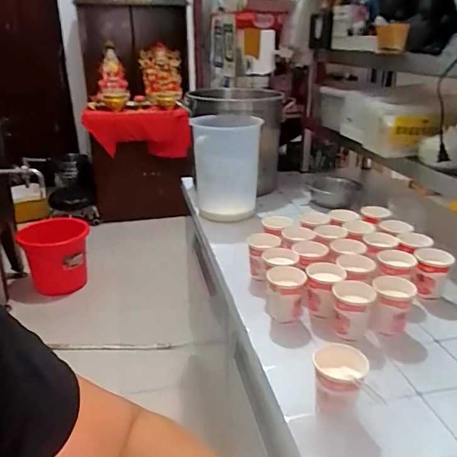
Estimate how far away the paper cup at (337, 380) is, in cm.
56.1
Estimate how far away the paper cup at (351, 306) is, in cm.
71.4
